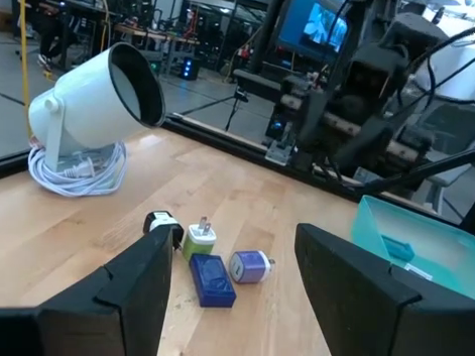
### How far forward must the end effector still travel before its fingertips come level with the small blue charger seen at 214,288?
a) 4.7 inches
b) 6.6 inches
b

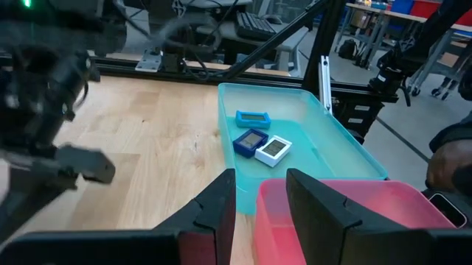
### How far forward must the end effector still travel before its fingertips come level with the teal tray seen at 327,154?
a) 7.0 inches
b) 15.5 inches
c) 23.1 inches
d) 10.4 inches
d

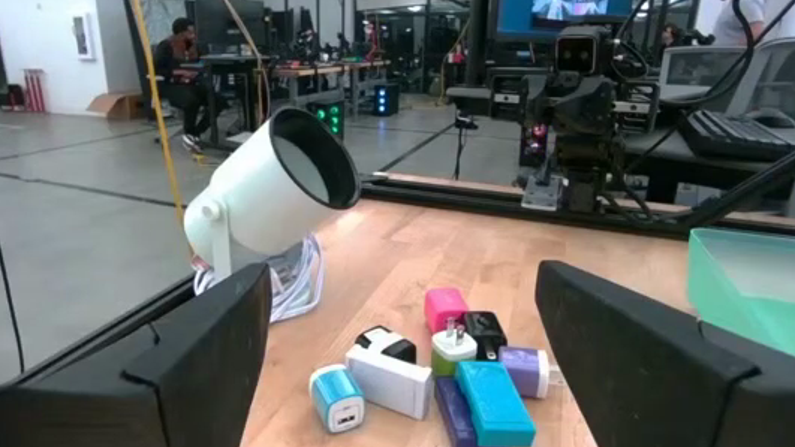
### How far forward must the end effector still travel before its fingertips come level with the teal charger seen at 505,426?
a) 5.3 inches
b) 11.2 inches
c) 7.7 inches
a

